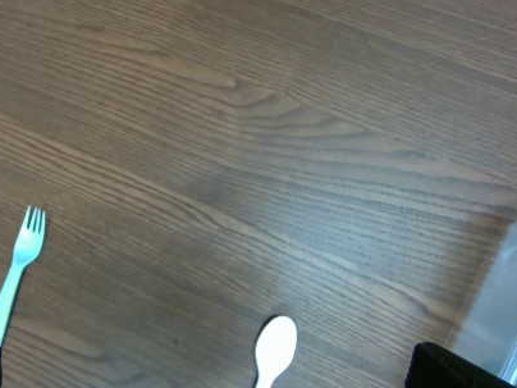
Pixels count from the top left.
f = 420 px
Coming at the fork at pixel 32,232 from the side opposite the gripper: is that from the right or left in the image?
left

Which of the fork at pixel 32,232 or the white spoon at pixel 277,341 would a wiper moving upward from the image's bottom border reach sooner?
the white spoon

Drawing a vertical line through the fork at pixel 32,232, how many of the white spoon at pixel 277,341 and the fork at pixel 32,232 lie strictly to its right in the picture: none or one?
one

